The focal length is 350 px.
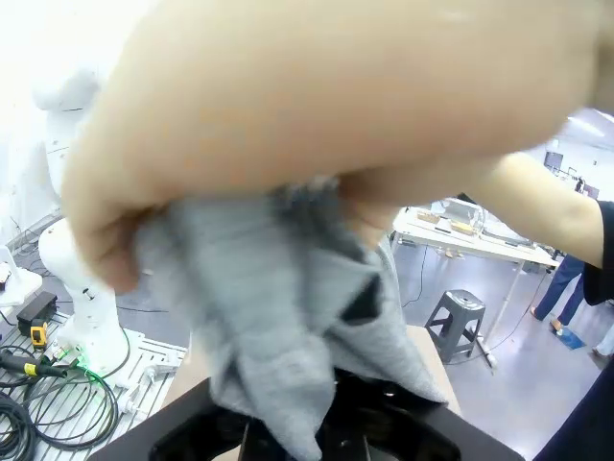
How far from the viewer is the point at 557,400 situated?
1.777m

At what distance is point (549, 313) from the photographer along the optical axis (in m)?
2.899

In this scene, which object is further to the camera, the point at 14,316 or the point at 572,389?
the point at 572,389

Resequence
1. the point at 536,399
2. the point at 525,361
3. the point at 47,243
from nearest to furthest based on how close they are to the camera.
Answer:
1. the point at 47,243
2. the point at 536,399
3. the point at 525,361

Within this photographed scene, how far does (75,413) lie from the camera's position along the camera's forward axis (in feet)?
1.869

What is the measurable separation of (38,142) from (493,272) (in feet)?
16.053

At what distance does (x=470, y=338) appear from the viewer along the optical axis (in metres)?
2.189

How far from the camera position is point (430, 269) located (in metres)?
3.533

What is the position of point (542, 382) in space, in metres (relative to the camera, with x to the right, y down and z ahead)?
(1.693, 1.027, 1.946)

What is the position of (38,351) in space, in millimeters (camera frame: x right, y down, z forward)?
(-694, 287, 673)

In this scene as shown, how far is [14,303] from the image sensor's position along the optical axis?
28.33 inches

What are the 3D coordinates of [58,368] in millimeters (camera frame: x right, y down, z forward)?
(-553, 285, 592)

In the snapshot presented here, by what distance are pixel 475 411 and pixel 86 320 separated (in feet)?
6.556

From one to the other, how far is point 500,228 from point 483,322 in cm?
117.6

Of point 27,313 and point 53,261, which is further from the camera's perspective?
point 27,313

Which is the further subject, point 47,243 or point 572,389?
point 572,389

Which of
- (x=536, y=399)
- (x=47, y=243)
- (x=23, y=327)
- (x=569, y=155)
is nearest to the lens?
(x=47, y=243)

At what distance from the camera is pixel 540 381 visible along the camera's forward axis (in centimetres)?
196.2

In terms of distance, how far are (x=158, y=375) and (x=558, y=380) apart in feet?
8.704

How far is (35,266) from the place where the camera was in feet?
7.009

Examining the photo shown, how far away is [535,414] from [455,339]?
2.550 feet

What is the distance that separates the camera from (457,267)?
370.7 cm

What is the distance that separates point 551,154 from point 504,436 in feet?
21.423
